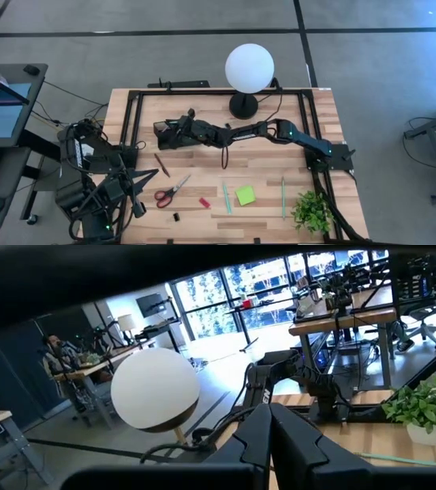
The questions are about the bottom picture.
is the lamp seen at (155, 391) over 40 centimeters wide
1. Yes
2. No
2
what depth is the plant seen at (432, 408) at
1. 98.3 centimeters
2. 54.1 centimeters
2
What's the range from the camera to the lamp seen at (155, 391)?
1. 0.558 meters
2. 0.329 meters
1
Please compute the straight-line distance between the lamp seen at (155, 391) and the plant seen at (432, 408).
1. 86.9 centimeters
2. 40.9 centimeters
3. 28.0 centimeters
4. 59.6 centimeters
4
